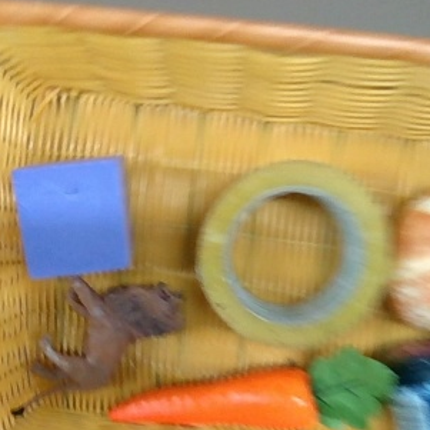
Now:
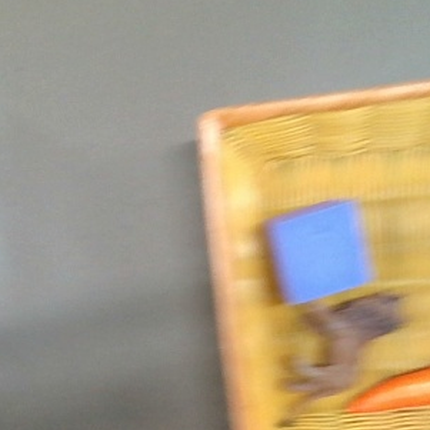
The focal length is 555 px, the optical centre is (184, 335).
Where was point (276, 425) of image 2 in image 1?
[13, 418]
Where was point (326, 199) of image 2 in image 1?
[116, 154]
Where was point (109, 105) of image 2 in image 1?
out of view
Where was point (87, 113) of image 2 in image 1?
out of view
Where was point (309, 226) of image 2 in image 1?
[58, 182]
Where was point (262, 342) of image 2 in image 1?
[10, 316]
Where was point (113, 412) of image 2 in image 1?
out of view
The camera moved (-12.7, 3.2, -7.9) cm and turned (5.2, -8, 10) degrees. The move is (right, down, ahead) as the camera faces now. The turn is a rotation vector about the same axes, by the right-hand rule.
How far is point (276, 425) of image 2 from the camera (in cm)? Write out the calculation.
Match in image 1: (13, 418)
Lens distortion: small
Corrected for the turn = (13, 418) rotated by (-5.2, 8, -10) degrees = (113, 488)
Disparity in x = 113 - 276 = -163 px
Pixels from centre = 113 - 184 = -71 px
Depth = (focal length × move right - pixels from centre × move ahead) / disparity = (555 × (-12.7) - (-71) × (-7.9)) / (-163) = (-7048.5 - 560.9) / (-163) = -7609.4 / (-163) = 46.7 cm
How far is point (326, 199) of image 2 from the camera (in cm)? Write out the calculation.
Match in image 1: (116, 154)
Lens distortion: small
Corrected for the turn = (116, 154) rotated by (-5.2, 8, -10) degrees = (169, 217)
Disparity in x = 169 - 326 = -157 px
Pixels from centre = 169 - 184 = -15 px
Depth = (focal length × move right - pixels from centre × move ahead) / disparity = (555 × (-12.7) - (-15) × (-7.9)) / (-157) = (-7048.5 - 118.5) / (-157) = -7167 / (-157) = 45.6 cm
